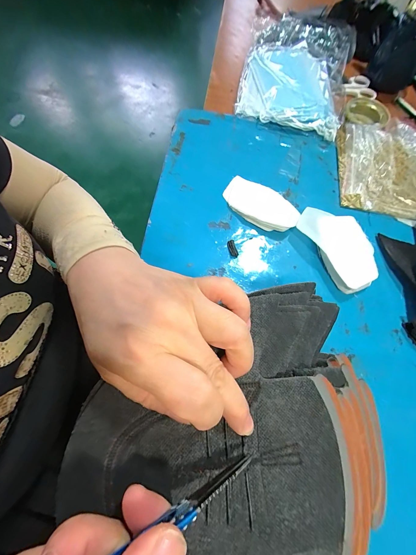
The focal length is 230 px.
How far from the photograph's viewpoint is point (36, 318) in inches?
7.28

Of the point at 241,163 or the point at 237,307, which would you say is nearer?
the point at 237,307

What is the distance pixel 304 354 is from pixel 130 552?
14.7 centimetres

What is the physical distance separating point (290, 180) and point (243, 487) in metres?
0.35

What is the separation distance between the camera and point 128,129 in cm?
164.4

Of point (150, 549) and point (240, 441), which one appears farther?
point (240, 441)

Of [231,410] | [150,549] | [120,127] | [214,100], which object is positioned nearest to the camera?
[150,549]

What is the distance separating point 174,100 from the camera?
1646mm

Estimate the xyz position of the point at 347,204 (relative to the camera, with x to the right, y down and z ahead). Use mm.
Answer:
(197, -103, 328)

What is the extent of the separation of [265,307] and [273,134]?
13.20 inches

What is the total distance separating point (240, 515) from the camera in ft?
0.44

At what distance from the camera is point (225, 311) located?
0.14m

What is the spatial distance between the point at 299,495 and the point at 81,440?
0.14 meters

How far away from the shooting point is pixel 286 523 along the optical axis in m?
0.13

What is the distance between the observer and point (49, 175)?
0.27 m

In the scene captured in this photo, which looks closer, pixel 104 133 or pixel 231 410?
pixel 231 410

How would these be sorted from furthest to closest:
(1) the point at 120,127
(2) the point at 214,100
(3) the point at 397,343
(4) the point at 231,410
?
1. (1) the point at 120,127
2. (2) the point at 214,100
3. (3) the point at 397,343
4. (4) the point at 231,410

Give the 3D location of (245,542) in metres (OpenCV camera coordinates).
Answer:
(0.021, 0.147, 0.129)

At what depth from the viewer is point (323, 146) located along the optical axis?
38.2 centimetres

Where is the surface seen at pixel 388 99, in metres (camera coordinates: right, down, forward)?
(0.363, -0.358, 0.468)

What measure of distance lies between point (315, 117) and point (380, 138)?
0.343 ft

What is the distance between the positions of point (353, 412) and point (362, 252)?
0.610 feet

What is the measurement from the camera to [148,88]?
161.6cm
